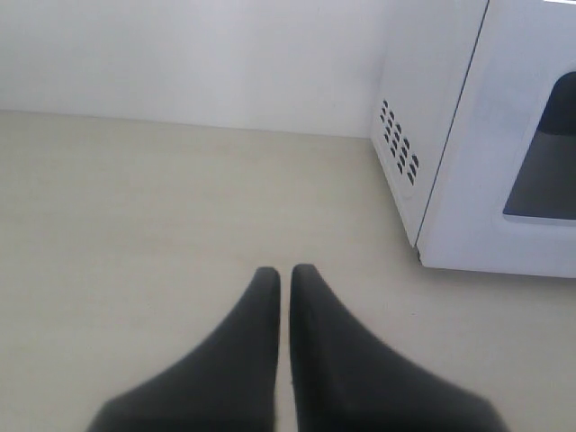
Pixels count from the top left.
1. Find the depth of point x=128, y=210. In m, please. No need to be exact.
Maybe 0.49 m.
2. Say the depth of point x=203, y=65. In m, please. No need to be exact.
Point x=203, y=65 sits about 0.63 m away.
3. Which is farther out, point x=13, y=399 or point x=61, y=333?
Point x=61, y=333 is the more distant one.
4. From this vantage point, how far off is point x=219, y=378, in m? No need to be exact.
Its depth is about 0.06 m.
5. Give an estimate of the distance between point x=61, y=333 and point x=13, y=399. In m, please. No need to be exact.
~0.06 m
